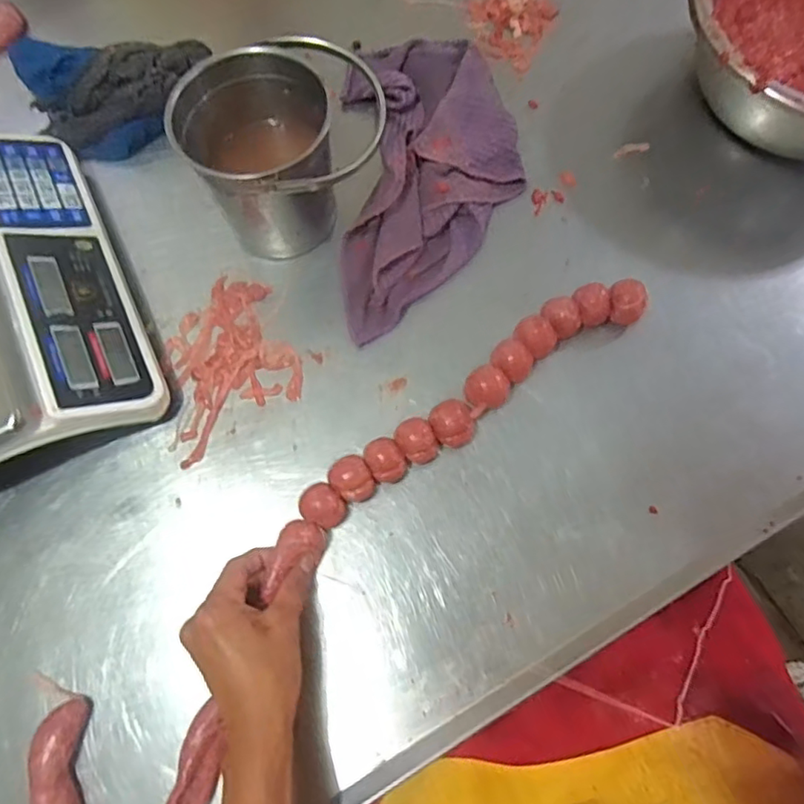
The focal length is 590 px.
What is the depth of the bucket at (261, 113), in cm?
53.8
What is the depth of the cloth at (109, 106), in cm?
63.0
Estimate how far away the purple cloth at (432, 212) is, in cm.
59.4
